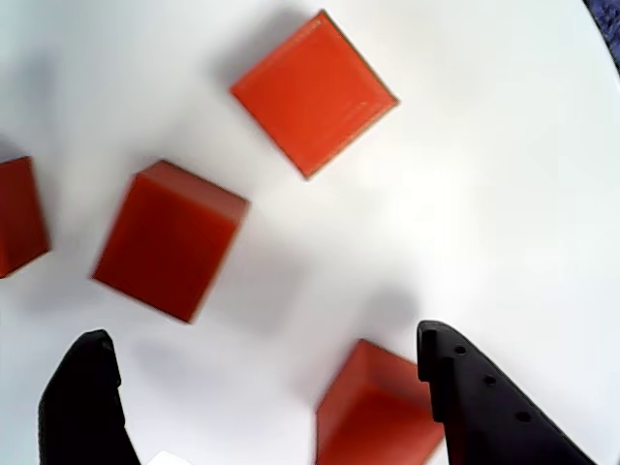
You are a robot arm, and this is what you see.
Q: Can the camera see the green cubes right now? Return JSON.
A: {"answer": false}
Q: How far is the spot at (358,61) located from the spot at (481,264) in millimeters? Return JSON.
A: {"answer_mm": 52}
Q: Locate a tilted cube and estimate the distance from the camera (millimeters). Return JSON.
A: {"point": [170, 241], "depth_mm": 86}
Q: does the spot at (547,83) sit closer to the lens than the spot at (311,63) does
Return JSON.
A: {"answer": false}
